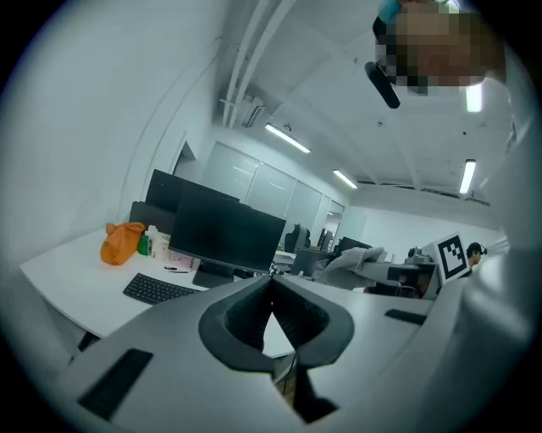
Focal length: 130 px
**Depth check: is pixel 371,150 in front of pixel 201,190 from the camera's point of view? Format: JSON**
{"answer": false}

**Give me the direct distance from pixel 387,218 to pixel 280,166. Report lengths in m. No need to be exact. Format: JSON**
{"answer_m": 3.9}

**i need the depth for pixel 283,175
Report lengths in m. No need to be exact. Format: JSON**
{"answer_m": 3.4}

